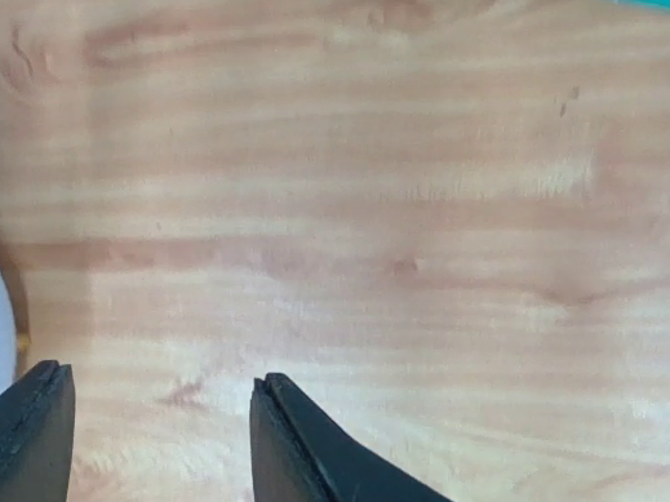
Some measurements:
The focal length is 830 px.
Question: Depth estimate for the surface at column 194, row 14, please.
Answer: 360 millimeters

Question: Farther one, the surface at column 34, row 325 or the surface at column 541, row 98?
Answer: the surface at column 34, row 325

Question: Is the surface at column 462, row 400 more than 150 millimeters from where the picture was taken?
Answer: yep

